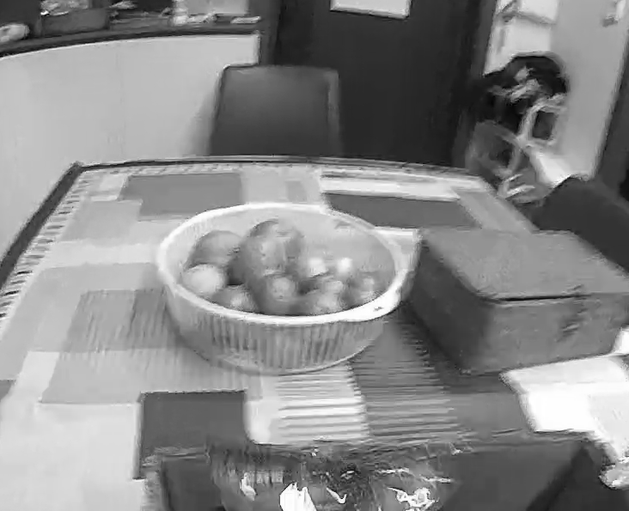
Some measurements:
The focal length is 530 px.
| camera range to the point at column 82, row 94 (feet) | 5.6 |
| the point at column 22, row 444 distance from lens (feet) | 1.3 |
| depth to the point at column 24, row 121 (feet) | 5.6 |
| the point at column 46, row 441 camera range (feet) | 1.3 |
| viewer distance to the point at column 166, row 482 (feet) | 0.7 |
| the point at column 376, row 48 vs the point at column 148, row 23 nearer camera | point at column 148, row 23 |
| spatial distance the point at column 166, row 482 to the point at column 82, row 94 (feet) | 5.9 |
